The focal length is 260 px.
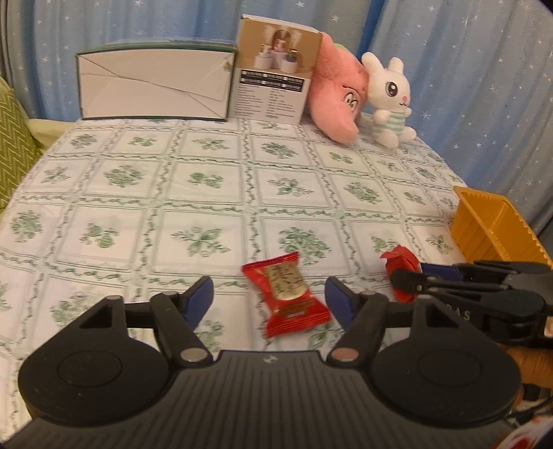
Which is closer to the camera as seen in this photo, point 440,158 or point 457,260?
point 457,260

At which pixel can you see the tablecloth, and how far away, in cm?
[207, 193], 27.3 cm

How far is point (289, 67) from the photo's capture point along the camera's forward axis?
0.375 meters

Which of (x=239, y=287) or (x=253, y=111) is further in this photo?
(x=253, y=111)

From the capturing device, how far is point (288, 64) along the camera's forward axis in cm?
37.0

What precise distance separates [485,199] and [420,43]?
466 mm

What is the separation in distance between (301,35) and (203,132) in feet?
0.737

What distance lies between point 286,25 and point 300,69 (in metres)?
0.084

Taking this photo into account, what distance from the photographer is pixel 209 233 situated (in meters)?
0.237

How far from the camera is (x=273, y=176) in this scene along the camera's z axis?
317 millimetres

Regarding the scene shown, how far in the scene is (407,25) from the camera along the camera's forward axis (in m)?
0.449

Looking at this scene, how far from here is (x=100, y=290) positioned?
0.558ft

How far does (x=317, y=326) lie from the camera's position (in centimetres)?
19.2

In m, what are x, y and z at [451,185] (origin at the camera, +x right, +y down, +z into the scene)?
(0.371, -0.068, 0.429)

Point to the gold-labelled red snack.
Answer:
(288, 295)

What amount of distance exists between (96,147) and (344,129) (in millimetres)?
383

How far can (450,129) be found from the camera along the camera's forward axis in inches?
26.74

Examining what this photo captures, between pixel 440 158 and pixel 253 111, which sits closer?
pixel 253 111

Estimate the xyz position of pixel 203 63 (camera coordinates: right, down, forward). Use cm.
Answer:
(-10.0, -23.6, 33.2)
